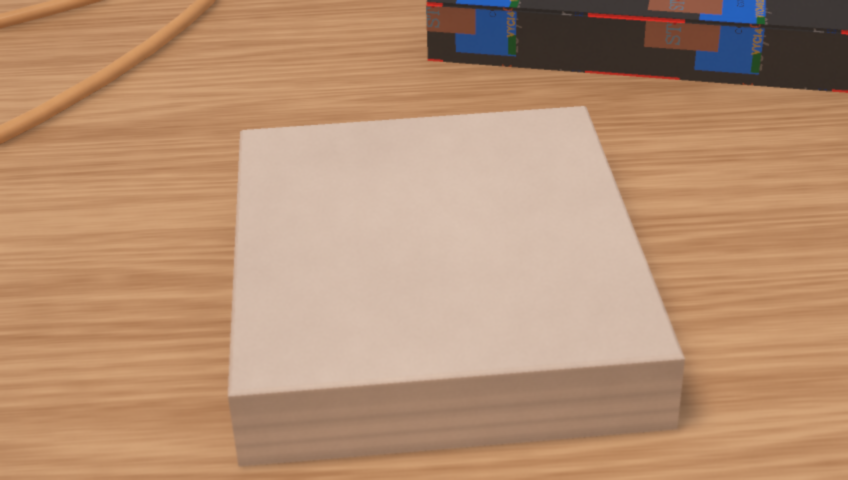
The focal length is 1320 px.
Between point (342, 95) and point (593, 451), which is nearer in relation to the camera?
point (593, 451)

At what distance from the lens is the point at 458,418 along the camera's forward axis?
0.282 metres

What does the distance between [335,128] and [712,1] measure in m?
0.139

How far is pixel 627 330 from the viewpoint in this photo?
11.23 inches

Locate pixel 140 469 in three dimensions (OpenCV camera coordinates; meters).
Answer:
(-0.061, 0.050, 0.285)

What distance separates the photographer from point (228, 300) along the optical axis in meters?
0.334

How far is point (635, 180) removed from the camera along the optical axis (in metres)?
0.374

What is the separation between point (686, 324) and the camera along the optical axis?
0.321 meters

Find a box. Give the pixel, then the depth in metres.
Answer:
(440, 290), 0.299 metres

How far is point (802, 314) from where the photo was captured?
1.058 feet

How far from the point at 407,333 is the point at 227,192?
108 millimetres

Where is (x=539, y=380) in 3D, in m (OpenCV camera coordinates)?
(0.024, 0.030, 0.278)

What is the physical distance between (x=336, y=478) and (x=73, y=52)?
228mm

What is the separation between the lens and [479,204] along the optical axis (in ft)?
1.073

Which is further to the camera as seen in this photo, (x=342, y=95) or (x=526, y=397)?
(x=342, y=95)

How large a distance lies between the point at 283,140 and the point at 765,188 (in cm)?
13.4

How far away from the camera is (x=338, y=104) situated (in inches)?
16.35
